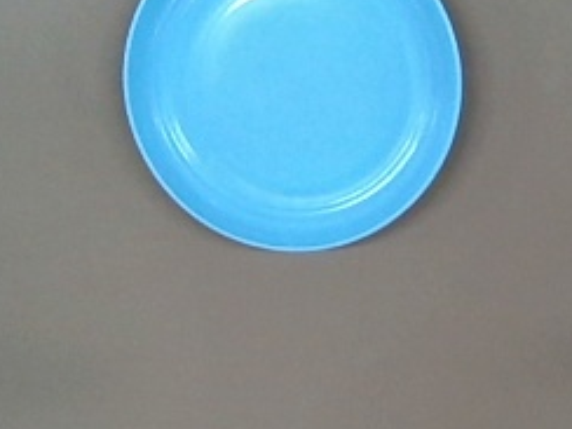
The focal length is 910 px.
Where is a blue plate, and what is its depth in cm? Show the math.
Location: (294, 69)
Edges: (125, 80), (460, 80)
Size in pixels = 460 - 125 = 335 px
Actual size: about 19.7 cm
Depth = focal length * actual size / size in pixels = 910 * 19.7 / 335 = 53.5 cm
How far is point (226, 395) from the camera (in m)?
0.61
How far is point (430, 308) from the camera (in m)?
0.59
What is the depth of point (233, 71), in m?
0.55
